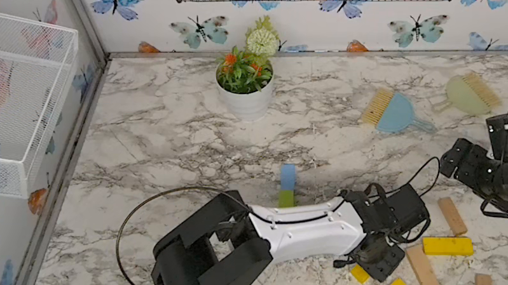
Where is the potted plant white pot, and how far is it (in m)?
(245, 77), 0.976 m
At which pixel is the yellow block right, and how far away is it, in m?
(432, 244), 0.908 m
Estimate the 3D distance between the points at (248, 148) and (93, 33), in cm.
50.6
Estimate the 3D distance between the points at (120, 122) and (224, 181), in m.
0.30
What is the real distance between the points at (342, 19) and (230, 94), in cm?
35.7
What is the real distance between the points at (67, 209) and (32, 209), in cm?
8.2
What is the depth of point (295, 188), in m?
0.99
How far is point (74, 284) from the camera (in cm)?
86.8
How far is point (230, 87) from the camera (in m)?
1.00
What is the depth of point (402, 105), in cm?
112.8
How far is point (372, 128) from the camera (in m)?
1.09
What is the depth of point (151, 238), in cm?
92.6
